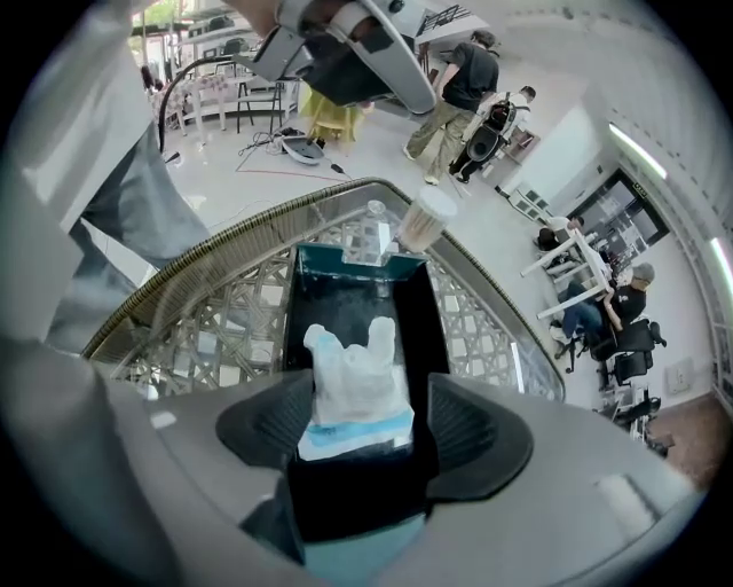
> Is the spot at pixel (481,242) nearer to the point the photo was taken from than the spot at pixel (326,219)? True or false?
False.
> Is the spot at pixel (347,142) nearer to the point the photo was taken from than the spot at pixel (274,153)? True or false?
False.
> Which of the spot at pixel (284,214) and the spot at pixel (464,175) is the camera farther from?
The spot at pixel (464,175).
> The spot at pixel (221,354) — depth?
0.4 feet.
